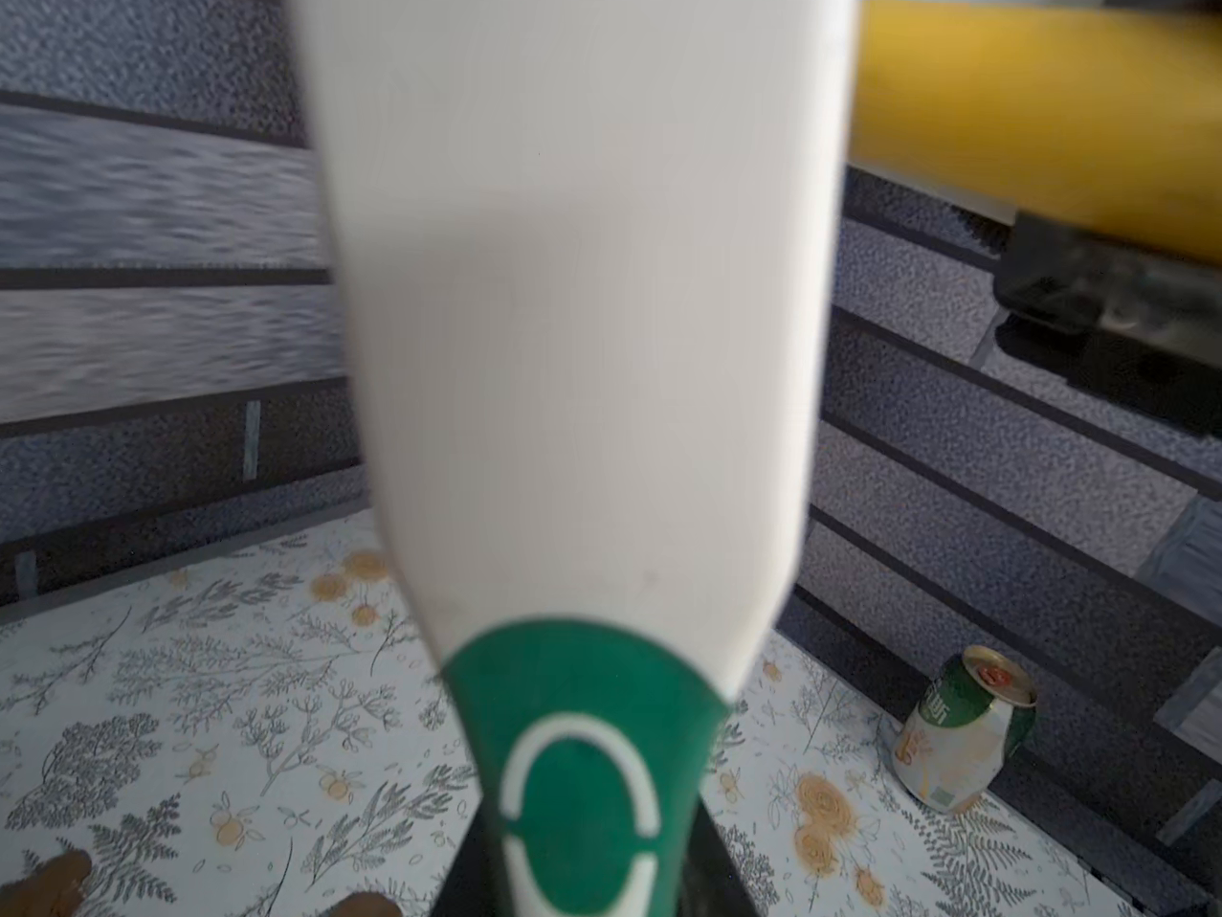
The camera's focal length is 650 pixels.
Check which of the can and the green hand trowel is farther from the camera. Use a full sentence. Comparing the can with the green hand trowel, the object at greater depth is the can.
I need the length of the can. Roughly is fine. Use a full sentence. Measured end to end, the can is approximately 0.12 m.
